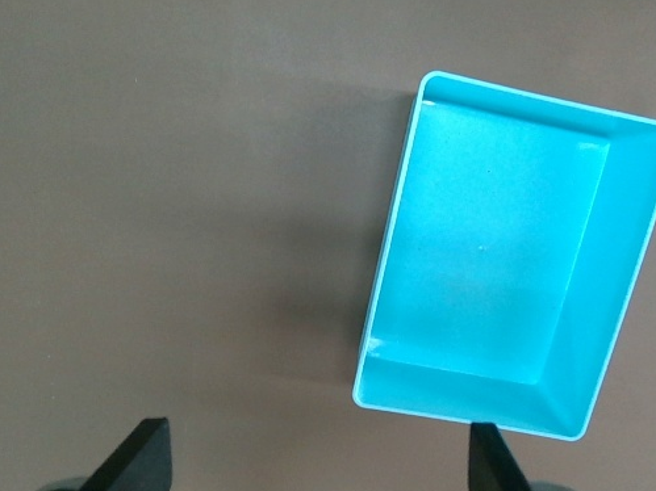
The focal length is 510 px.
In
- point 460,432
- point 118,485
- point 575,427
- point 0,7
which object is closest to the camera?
point 118,485

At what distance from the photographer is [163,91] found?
0.534 metres

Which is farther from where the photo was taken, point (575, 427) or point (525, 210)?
point (525, 210)

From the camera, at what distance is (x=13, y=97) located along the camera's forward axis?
21.25 inches

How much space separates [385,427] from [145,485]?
510 millimetres

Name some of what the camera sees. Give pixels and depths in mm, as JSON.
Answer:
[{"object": "box", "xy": [501, 261], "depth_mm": 558}]

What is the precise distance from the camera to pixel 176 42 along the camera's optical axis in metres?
0.524

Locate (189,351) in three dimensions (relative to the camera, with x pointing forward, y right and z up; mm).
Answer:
(592, -158, -122)

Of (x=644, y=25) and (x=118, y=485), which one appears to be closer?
(x=118, y=485)

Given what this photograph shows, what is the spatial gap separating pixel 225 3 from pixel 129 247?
0.276 meters

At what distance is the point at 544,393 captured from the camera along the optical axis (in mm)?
557

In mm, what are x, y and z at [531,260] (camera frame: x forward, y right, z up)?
(556, 228, -17)

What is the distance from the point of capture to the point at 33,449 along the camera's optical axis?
2.043ft

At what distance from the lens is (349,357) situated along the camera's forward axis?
589 mm

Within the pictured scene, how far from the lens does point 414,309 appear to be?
22.49 inches

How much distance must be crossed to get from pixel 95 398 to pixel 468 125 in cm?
52.6

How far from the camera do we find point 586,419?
1.580ft

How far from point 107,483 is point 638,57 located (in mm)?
601
